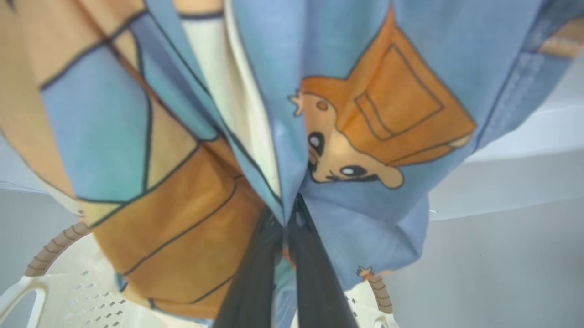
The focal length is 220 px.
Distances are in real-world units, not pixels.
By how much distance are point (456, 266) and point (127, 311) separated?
1.612ft

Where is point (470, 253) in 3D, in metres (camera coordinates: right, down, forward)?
(0.320, 0.167, 0.382)

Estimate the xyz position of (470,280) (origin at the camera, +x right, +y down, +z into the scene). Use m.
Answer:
(0.309, 0.207, 0.366)

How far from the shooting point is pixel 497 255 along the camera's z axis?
15.33 inches

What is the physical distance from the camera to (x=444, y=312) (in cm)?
34.3

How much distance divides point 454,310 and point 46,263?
0.516 metres

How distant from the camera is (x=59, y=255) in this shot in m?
0.168

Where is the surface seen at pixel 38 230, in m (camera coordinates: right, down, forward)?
(-0.360, 0.103, 0.303)

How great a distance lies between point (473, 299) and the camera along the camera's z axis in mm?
356

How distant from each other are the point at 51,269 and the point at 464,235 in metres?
0.552

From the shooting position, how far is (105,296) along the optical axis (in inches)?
9.00

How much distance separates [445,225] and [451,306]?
0.422 ft

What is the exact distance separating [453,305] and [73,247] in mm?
502

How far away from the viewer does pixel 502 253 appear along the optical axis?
39.2cm

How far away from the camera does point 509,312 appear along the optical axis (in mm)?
358

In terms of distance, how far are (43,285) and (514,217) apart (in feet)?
2.259

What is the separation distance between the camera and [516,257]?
1.292 ft

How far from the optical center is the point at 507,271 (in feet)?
1.253
